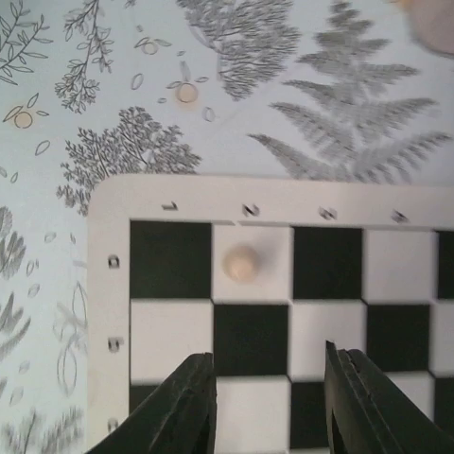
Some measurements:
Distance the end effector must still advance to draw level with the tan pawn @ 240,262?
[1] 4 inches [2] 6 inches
[1] 4 inches
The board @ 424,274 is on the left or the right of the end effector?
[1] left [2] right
[2] right
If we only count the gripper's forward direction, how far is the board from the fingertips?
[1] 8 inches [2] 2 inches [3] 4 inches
[3] 4 inches
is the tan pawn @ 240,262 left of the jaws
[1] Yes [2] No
[1] Yes
